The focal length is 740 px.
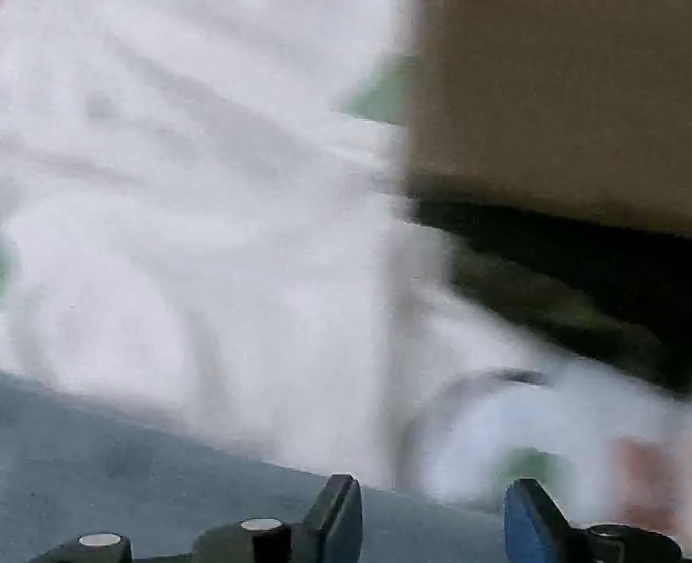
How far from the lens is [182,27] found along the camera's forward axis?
356 millimetres

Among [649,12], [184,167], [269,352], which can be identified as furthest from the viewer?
[184,167]

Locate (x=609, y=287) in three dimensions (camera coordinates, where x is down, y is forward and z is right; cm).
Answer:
(0.1, 21.5, 7.9)

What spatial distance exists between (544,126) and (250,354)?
120mm

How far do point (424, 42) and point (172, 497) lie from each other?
159 mm

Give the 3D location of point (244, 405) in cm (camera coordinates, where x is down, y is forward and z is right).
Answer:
(4.0, 23.9, -3.3)

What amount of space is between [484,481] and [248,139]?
16.9 centimetres

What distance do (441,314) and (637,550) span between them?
0.522ft

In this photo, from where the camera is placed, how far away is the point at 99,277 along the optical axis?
278 mm

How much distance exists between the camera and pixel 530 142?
208 mm

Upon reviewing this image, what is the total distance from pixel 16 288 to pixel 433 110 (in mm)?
181

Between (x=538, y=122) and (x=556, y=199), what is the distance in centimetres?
2.3

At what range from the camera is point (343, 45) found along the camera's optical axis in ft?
1.071

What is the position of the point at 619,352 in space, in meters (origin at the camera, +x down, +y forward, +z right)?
(0.022, 0.218, 0.084)

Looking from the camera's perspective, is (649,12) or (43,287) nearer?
(649,12)

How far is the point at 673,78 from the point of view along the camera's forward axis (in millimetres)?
199

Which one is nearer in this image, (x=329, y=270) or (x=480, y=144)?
(x=480, y=144)

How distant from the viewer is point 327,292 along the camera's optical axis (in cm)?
25.3

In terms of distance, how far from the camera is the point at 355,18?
13.22 inches

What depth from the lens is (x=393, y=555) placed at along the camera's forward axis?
0.202m

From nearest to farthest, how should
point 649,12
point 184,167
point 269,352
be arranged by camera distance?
1. point 649,12
2. point 269,352
3. point 184,167

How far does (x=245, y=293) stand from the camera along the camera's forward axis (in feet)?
0.858

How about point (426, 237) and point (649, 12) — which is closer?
point (649, 12)
